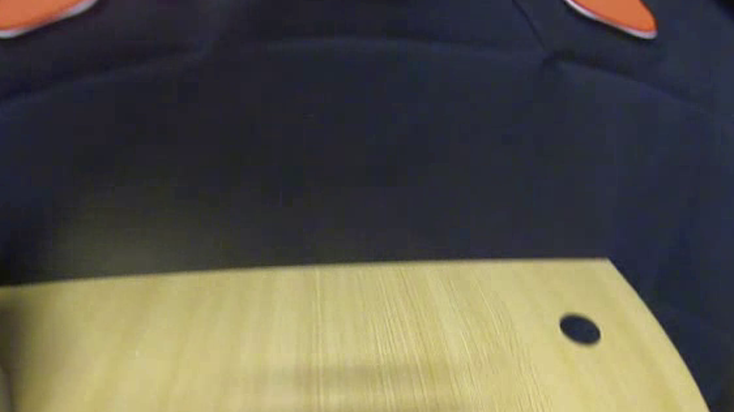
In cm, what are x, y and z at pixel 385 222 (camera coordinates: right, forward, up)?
(2.0, 44.2, -1.9)

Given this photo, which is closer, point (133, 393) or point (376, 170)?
point (133, 393)

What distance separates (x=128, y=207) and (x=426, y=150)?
0.301 meters

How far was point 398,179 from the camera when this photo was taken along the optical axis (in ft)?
1.359

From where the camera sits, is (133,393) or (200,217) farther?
(200,217)

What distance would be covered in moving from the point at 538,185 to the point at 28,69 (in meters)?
0.508

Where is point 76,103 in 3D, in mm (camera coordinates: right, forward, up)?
(-243, 308, 123)

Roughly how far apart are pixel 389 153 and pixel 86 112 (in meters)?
0.279

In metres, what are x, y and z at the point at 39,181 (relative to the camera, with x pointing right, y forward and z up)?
(-0.322, 0.338, 0.049)

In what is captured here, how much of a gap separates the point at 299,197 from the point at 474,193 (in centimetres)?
18.0

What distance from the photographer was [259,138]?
36.8 cm

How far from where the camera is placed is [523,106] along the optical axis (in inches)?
15.05

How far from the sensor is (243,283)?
43.4 centimetres

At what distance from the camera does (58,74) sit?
0.944 feet

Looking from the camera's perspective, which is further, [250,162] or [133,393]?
[250,162]

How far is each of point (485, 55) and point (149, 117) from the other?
11.98 inches

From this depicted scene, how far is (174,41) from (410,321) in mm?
353

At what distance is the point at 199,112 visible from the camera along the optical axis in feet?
1.127

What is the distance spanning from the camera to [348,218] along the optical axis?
432 millimetres

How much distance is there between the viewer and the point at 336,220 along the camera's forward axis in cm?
43.3

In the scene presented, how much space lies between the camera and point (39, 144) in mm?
317
